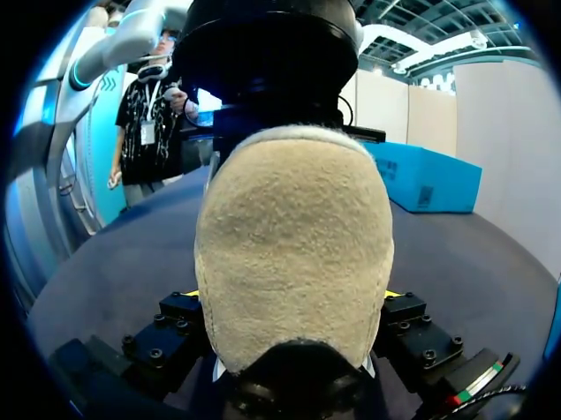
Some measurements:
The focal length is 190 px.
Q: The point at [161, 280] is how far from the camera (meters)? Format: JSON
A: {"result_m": 0.159}
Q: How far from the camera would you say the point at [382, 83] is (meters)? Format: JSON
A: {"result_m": 1.673}
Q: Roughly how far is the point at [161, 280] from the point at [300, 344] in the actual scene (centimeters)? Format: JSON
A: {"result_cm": 17.8}
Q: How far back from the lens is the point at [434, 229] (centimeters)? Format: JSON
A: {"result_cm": 25.6}
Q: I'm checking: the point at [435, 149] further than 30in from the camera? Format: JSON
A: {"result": true}
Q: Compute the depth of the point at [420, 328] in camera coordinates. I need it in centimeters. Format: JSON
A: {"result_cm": 4.9}
